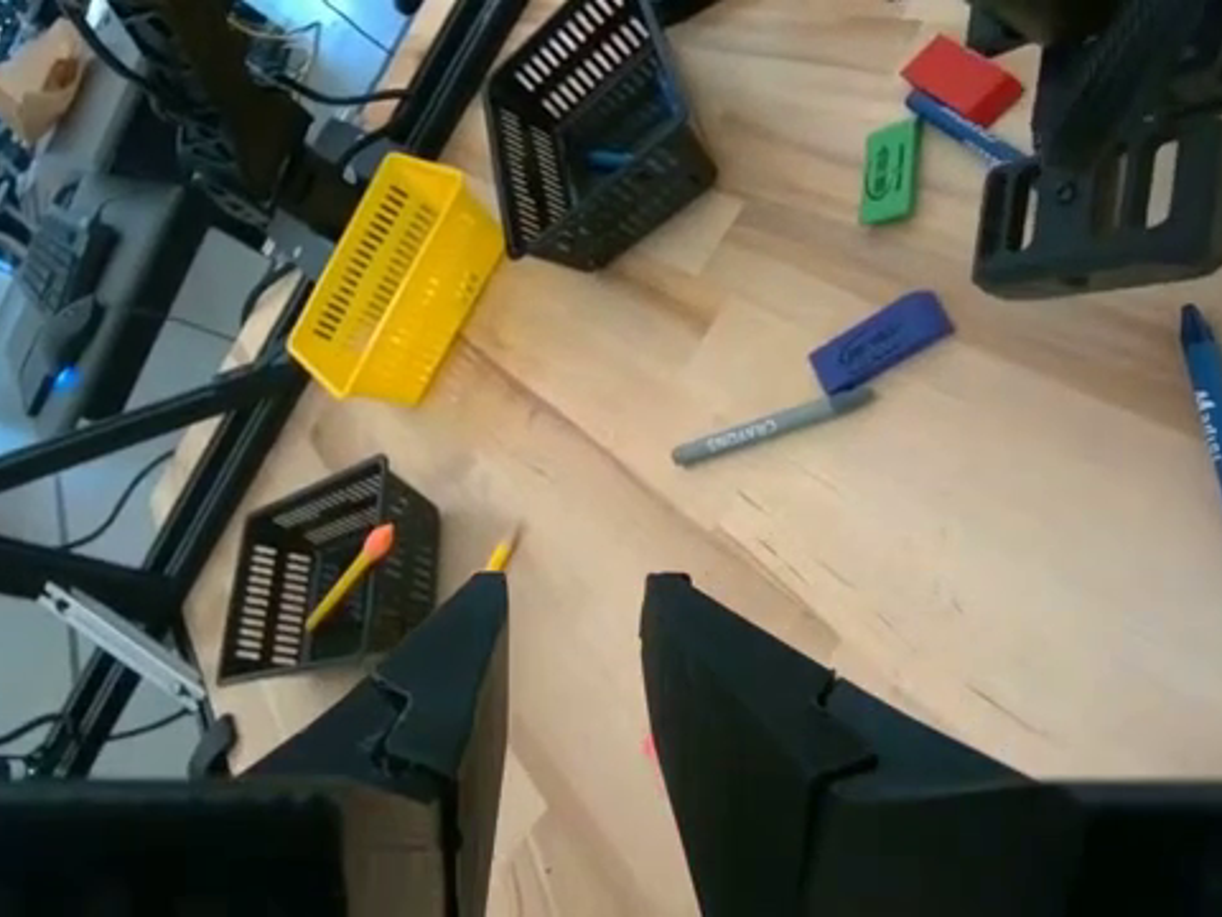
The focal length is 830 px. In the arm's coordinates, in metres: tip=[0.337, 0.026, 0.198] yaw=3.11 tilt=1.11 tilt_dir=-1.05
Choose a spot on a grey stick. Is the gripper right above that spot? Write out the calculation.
Grey stick: pixel (843, 403)
Where the gripper would land: (1079, 776)
Error right in the picture ≈ -0.037 m
Error up in the picture ≈ 0.141 m
Picture right, in the arm's axes = (cos(yaw), sin(yaw)) = (cos(3.11), sin(3.11)) = (-1.000, 0.032)
Picture up, in the arm's axes = (-sin(yaw), cos(yaw)) = (-0.032, -1.000)
Move = error right × picture right + error up × picture up = -0.037 × (-1.000, 0.032) + 0.141 × (-0.032, -1.000) = (0.032, -0.142) m
Target = tip + move = (0.337, 0.026) + (0.032, -0.142) = (0.369, -0.116) m
Length of the move = √(0.032² + (-0.142)²) = 0.146 m
Lined up (within 0.02 m)? 0.146 ≥ 0.02, so no
